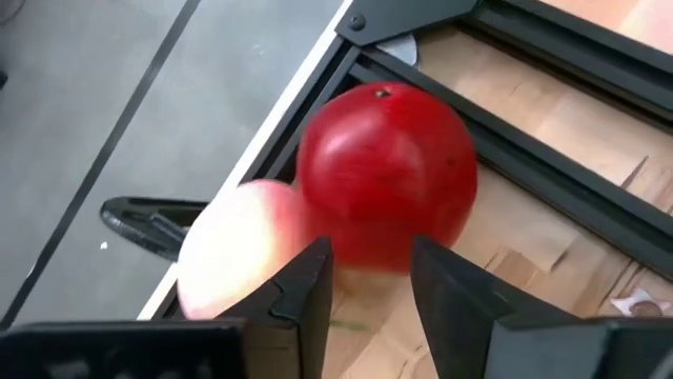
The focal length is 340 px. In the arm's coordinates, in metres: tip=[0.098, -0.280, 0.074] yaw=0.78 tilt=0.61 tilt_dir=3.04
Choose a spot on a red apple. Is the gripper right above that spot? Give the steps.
Red apple: pixel (388, 180)
Where the gripper would land: (395, 243)
Offset right in the image: about 0.001 m
Offset up in the image: about 0.023 m
Image right, in the arm's axes = (cos(yaw), sin(yaw)) = (cos(0.78), sin(0.78)) = (0.711, 0.703)
Image up, in the arm's axes = (-sin(yaw), cos(yaw)) = (-0.703, 0.711)
Move = offset right * image right + offset up * image up = 0.001 * (0.711, 0.703) + 0.023 * (-0.703, 0.711) = (-0.015, 0.017) m
New position = tip + move = (0.098, -0.280) + (-0.015, 0.017) = (0.083, -0.263) m
Length of the move = sqrt((-0.015)^2 + 0.017^2) = 0.023 m
Lined up (within 0.02 m)? 0.023 >= 0.02, so no
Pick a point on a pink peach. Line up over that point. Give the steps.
Pink peach: pixel (237, 247)
Where the gripper would land: (395, 243)
Offset right in the image: about -0.068 m
Offset up in the image: about -0.003 m
Image right, in the arm's axes = (cos(yaw), sin(yaw)) = (cos(0.78), sin(0.78)) = (0.711, 0.703)
Image up, in the arm's axes = (-sin(yaw), cos(yaw)) = (-0.703, 0.711)
Move = offset right * image right + offset up * image up = -0.068 * (0.711, 0.703) + (-0.003) * (-0.703, 0.711) = (-0.046, -0.050) m
New position = tip + move = (0.098, -0.280) + (-0.046, -0.050) = (0.052, -0.330) m
Length of the move = sqrt((-0.046)^2 + (-0.050)^2) = 0.068 m
Lined up before moving (within 0.02 m)? 0.068 >= 0.02, so no
